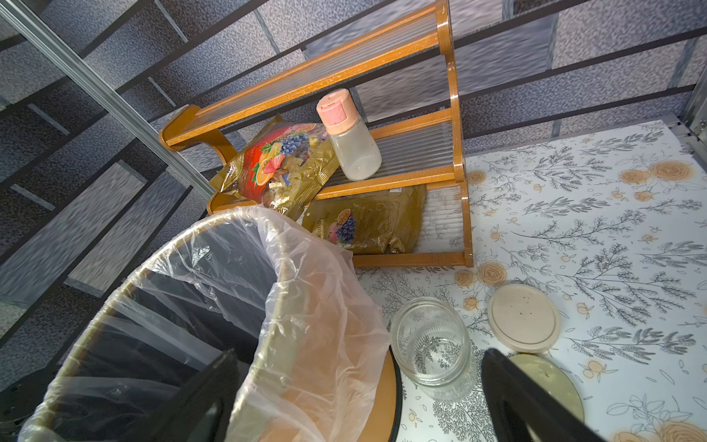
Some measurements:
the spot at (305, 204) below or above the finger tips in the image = Above.
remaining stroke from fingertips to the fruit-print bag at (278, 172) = 33.4 cm.
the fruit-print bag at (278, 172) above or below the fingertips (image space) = Above.
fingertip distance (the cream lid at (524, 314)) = 31.6 cm.
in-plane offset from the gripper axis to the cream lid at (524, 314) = Right by 21.4 cm, down by 15.2 cm.
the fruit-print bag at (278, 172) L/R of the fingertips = Left.
